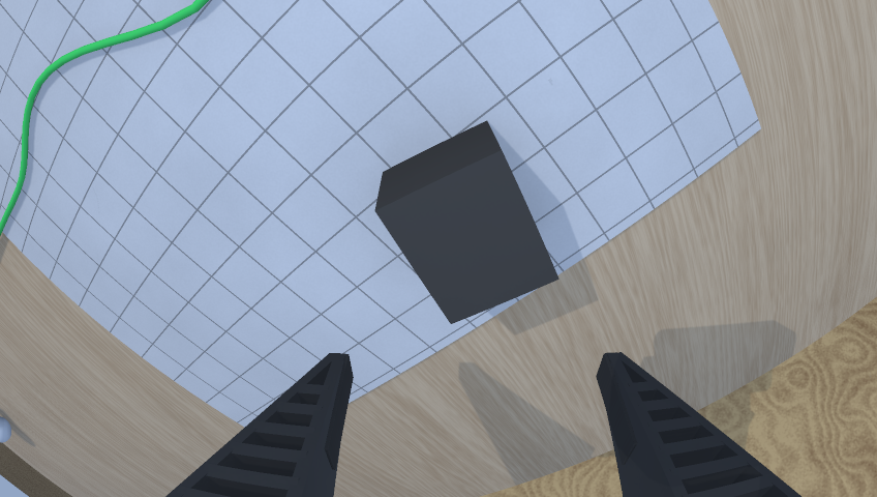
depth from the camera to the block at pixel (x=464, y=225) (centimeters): 11.5
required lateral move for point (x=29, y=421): left
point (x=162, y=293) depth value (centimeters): 15.6
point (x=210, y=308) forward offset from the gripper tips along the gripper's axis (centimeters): 3.7
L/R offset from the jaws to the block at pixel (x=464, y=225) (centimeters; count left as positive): +0.5
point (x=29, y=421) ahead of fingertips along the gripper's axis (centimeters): 2.7
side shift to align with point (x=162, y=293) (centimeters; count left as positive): +12.5
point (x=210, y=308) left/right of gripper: left
